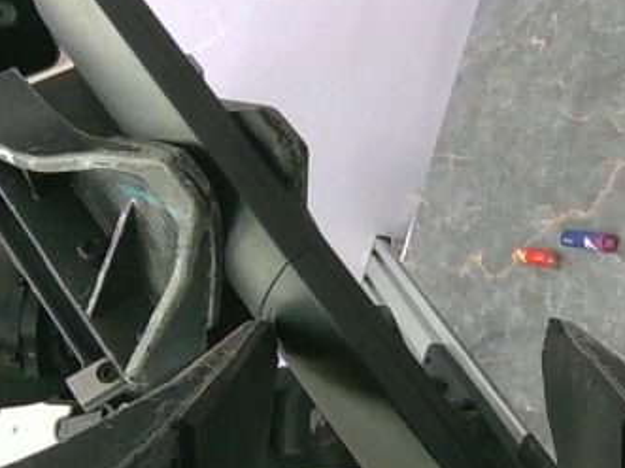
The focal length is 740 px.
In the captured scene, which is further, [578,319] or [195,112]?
[578,319]

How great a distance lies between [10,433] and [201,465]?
13.23 inches

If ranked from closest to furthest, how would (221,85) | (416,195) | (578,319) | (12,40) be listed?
(12,40) → (578,319) → (221,85) → (416,195)

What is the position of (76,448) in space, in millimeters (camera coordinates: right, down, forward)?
(-28, 26, 92)

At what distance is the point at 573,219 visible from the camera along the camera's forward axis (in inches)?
17.08

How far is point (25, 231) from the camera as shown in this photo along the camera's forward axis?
8.83 inches

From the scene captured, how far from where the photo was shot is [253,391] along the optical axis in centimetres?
12.8

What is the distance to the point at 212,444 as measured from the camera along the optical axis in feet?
0.335

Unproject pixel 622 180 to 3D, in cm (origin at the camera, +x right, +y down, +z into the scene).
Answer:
(17.2, -3.0, 39.3)

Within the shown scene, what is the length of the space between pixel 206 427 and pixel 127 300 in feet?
0.351

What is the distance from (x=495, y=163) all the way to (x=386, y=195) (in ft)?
0.664

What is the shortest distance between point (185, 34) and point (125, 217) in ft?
1.698

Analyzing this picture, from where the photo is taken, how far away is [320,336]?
140 millimetres

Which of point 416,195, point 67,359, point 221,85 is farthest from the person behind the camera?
point 416,195

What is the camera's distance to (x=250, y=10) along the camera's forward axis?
0.659 meters

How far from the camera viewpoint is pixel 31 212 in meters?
0.212

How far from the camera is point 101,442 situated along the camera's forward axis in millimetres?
92

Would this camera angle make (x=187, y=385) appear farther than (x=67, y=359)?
No

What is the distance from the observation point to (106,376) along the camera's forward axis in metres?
0.208

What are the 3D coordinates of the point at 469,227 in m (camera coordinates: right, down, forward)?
(0.123, -0.005, 0.570)

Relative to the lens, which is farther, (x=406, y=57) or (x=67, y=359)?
(x=406, y=57)

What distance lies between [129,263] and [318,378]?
6.5 cm
